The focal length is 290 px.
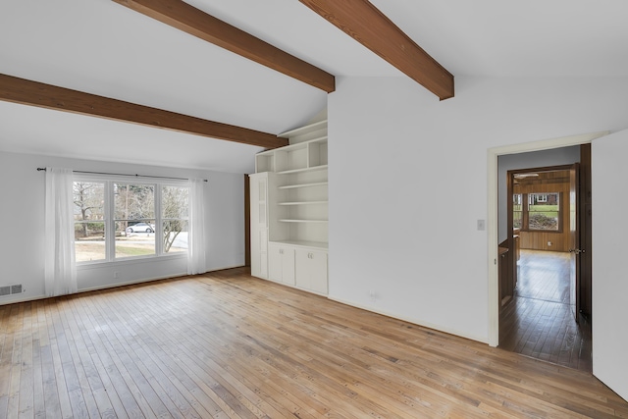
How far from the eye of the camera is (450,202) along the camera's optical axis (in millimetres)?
3305

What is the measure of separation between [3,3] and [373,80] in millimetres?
3759

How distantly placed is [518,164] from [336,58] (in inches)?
138

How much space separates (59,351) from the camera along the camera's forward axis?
2.98 meters

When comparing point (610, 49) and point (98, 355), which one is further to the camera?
point (98, 355)

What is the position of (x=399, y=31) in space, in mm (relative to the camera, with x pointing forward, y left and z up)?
(2438, -712, 1473)

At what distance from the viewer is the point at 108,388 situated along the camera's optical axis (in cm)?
236

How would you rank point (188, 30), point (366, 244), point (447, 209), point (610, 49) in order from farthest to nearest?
point (366, 244), point (447, 209), point (188, 30), point (610, 49)

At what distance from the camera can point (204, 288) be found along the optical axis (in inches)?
210

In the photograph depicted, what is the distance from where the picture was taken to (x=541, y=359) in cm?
270

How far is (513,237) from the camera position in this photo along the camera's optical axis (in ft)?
16.0

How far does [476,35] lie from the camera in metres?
2.24

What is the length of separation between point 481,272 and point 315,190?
3.21m

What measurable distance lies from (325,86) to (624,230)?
3.61 meters

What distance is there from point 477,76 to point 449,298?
95.7 inches

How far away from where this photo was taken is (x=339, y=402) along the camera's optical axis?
2150 mm

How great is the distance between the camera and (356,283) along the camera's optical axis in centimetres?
425

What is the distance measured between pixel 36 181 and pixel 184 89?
121 inches

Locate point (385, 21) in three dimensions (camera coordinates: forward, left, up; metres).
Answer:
(2.29, -0.56, 1.47)

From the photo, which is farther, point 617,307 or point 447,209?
point 447,209

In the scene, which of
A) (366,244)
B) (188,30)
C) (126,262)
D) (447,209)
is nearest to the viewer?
(188,30)

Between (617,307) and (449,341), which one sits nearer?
(617,307)

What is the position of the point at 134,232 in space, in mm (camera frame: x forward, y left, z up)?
(5879, 3581, -451)
